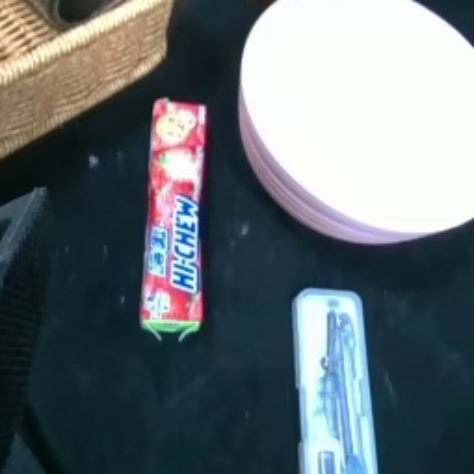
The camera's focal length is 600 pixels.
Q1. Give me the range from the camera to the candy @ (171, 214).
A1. 30.3 centimeters

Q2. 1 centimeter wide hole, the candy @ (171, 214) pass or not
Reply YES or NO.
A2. NO

